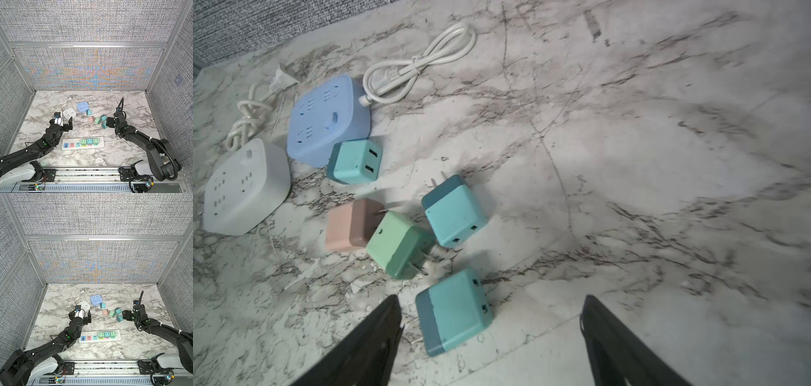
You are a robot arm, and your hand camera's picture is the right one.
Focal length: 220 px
I'm aiming for the green plug seen at (x=397, y=245): left or right from here? Relative to the end effector, the green plug seen at (x=397, y=245) falls on the left.
How far ahead along the tool axis is the green plug seen at (x=397, y=245) from the TCP? Depth-wise, along the approach, the green plug seen at (x=397, y=245) lies in front of the fingers by 0.078 metres.
